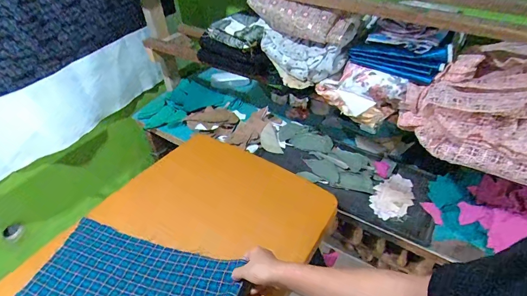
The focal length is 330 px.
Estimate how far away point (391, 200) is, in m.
0.887
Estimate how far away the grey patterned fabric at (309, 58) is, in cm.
79.9
